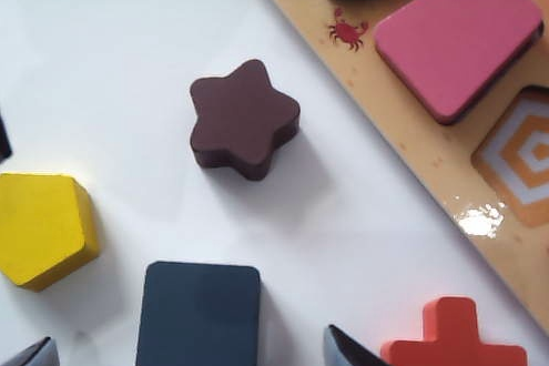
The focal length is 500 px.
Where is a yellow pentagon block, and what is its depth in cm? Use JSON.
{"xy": [36, 230], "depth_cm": 14.8}
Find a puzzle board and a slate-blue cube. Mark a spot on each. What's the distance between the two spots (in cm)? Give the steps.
Puzzle board: pixel (508, 206), depth: about 13.9 cm
Slate-blue cube: pixel (197, 335), depth: about 13.7 cm
Gap in the image plane: about 9.2 cm
Depth gap = 13.9 - 13.7 = 0.2 cm
Straight-line distance = sqrt(gap in the image plane^2 + depth gap^2) = sqrt(9.2^2 + 0.2^2) = 9.2 cm
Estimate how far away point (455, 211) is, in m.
0.14
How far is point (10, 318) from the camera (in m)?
0.16
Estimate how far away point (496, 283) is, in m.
0.14
